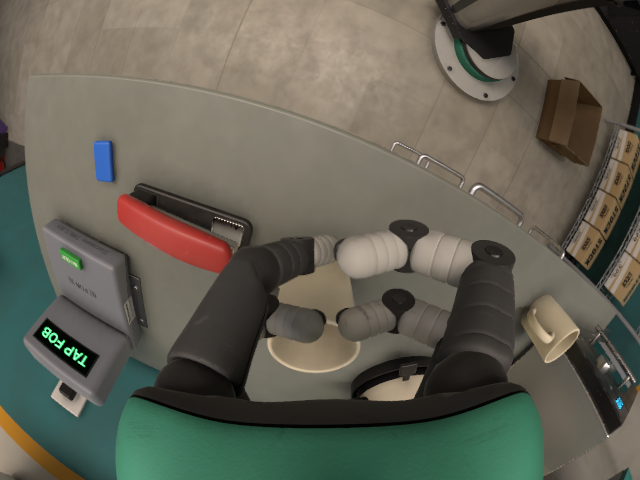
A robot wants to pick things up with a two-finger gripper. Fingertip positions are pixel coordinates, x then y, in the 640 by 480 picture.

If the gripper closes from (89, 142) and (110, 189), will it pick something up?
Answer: No

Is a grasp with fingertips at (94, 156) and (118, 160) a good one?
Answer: Yes

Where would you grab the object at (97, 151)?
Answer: [[97, 134], [116, 186]]

